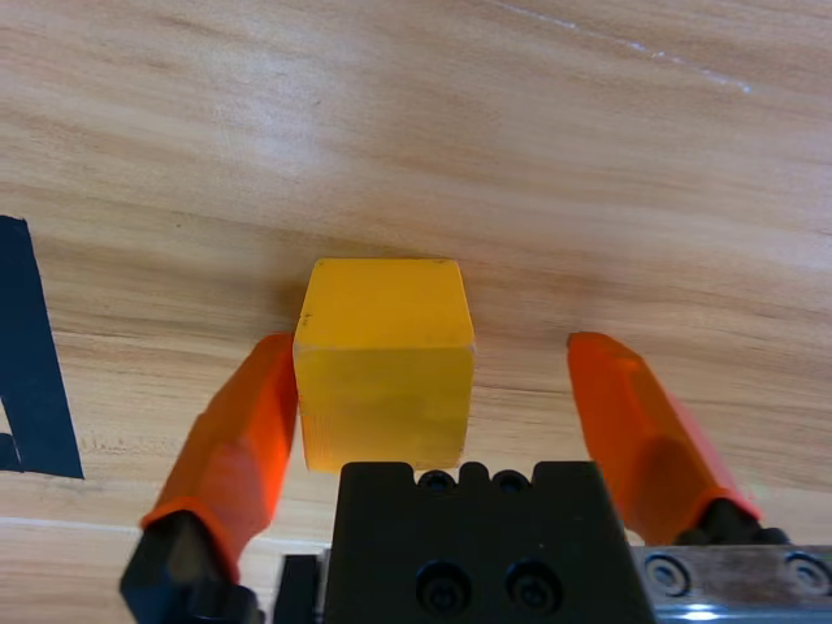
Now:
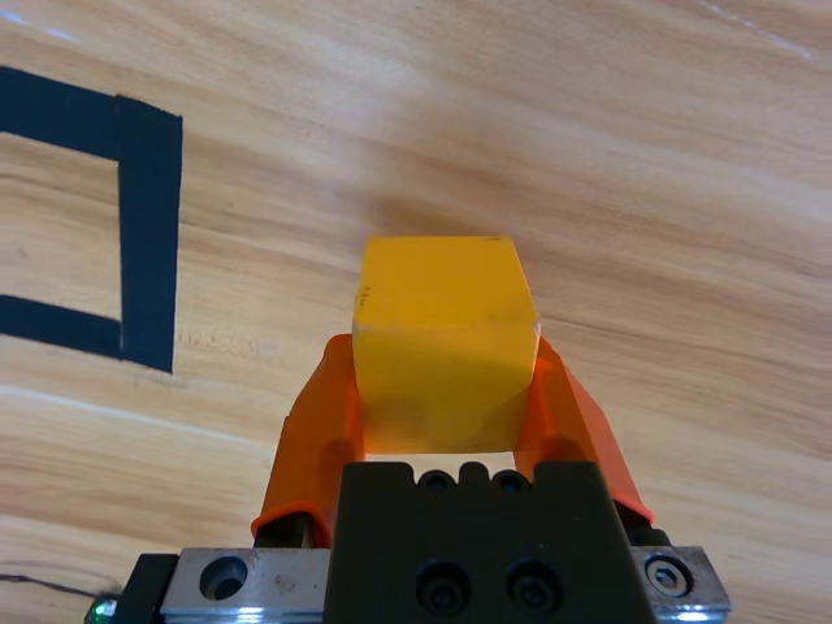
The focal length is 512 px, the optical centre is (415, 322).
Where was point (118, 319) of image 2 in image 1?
[8, 431]
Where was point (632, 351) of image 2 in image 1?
hidden
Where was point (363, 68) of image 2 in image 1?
[226, 147]
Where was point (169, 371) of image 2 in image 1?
[80, 476]
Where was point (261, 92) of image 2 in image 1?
[112, 185]
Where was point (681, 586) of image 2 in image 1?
on the gripper
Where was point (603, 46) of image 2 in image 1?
[509, 98]
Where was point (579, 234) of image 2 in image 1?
[510, 301]
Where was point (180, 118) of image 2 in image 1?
[23, 222]
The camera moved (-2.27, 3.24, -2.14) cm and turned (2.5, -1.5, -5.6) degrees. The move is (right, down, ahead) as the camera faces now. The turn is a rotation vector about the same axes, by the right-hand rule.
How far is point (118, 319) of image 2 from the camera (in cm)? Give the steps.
In image 1: (8, 431)
Lens distortion: small
Corrected for the turn = (8, 431) rotated by (-2.5, 1.5, 5.6) degrees = (17, 413)
Shift in x = 17 - 118 = -101 px
Pixels from centre = 17 - 415 = -398 px
Depth = (focal length * move right - pixels from centre * move ahead) / shift = (512 * (-2.27) - (-398) * (-2.14)) / (-101) = (-1162.24 - 851.72) / (-101) = -2013.96 / (-101) = 19.9 cm
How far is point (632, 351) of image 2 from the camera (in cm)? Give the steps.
In image 1: hidden, so can't triangulate
Depth by eye ≈ 19.3 cm
